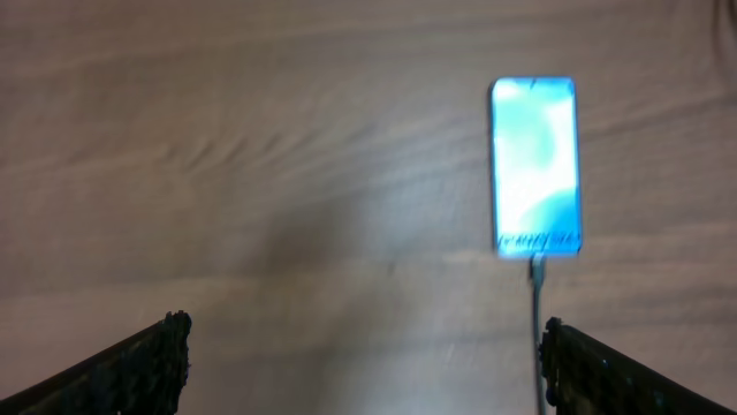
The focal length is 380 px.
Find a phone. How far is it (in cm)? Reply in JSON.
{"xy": [536, 185], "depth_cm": 32.9}
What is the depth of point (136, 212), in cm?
33.2
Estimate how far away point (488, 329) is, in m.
0.330
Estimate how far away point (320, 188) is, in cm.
33.5
